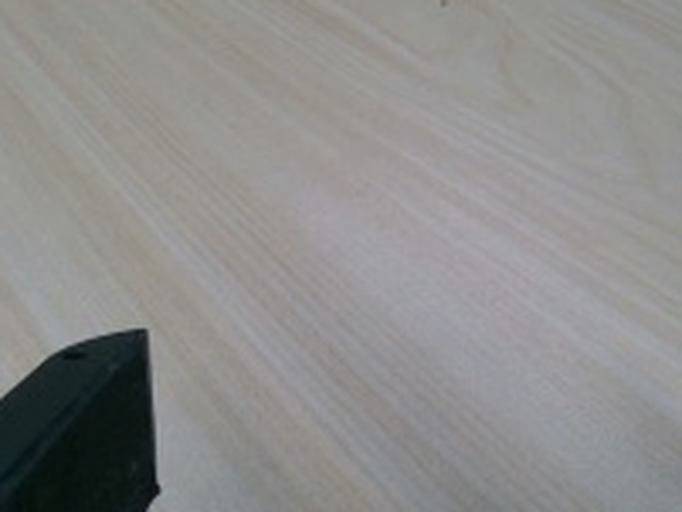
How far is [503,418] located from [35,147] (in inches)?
5.52

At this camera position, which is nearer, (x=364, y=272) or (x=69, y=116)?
(x=364, y=272)

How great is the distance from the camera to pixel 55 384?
79mm

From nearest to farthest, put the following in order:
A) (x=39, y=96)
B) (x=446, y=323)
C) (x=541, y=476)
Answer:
1. (x=541, y=476)
2. (x=446, y=323)
3. (x=39, y=96)

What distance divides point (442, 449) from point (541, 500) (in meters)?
0.019

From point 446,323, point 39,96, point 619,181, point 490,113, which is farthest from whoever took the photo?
point 39,96

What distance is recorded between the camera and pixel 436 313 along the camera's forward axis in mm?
152

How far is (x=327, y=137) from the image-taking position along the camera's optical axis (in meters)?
0.191

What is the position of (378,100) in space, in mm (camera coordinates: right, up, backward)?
(10, 41, -199)

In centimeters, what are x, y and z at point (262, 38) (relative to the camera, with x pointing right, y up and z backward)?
(-2.3, 6.3, -22.2)

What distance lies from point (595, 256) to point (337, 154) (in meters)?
0.067

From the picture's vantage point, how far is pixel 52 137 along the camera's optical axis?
0.200m

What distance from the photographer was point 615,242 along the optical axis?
160mm

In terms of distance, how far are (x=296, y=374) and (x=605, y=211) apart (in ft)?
0.259

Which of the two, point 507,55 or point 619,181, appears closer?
point 619,181

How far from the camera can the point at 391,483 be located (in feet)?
0.420

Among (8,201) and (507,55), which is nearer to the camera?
(8,201)

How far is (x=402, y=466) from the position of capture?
0.130 meters

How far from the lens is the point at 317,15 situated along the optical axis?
0.748 feet

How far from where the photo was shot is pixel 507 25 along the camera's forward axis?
0.216 meters

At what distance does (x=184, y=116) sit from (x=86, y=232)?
1.73 inches

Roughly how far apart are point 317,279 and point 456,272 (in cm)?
3.0

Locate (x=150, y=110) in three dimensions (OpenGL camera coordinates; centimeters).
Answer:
(-5.1, 3.9, -20.4)
